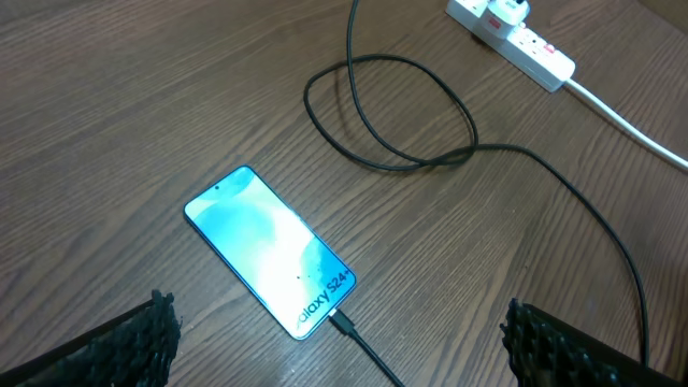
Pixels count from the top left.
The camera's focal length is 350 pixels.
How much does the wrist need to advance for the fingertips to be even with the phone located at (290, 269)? Estimated 7 inches.
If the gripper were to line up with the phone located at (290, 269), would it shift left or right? Left, as far as I can tell.
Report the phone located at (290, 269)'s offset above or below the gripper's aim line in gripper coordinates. It's 5 inches down.
